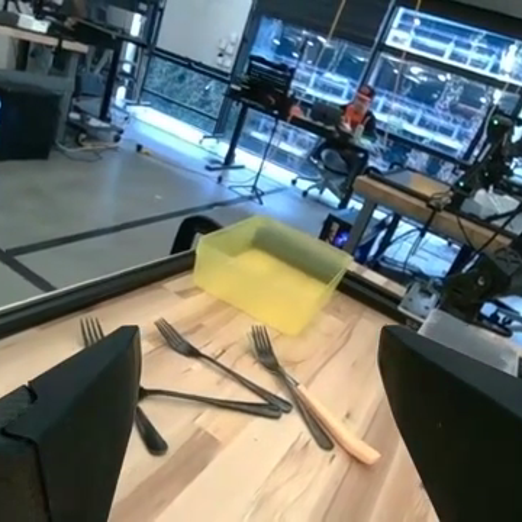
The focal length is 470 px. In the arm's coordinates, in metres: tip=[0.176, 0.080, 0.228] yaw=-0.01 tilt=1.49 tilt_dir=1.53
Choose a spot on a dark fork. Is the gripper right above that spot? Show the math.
Dark fork: at (181, 347)
Going straight down, the gripper lands: below the image
Gap right in the image ≈ 0.028 m
Gap up in the image ≈ 0.348 m
Image right, in the arm's axes = (cos(yaw), sin(yaw)) = (cos(-0.01), sin(-0.01)) = (1.000, -0.010)
Image up, in the arm's axes = (-sin(yaw), cos(yaw)) = (0.010, 1.000)
Move = gap right × image right + gap up × image up = 0.028 × (1.000, -0.010) + 0.348 × (0.010, 1.000) = (0.031, 0.348) m
Goal = tip + move = (0.176, 0.080) + (0.031, 0.348) = (0.207, 0.428) m
Distance to move = √(0.031² + 0.348²) = 0.349 m
Lined up (within 0.02 m)? 0.349 ≥ 0.02, so no
